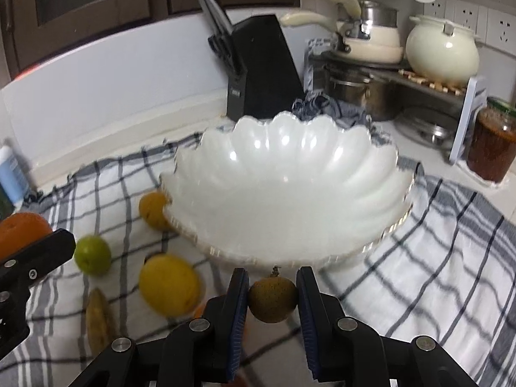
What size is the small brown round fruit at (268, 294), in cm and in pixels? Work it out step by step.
Actual size ≈ 2.1 cm
Opposite edges: (255, 281), (288, 315)
Apparent size = sqrt((288 - 255)^2 + (315 - 281)^2) = 47 px
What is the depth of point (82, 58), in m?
0.358
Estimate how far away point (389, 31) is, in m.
0.424
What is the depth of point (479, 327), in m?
0.177
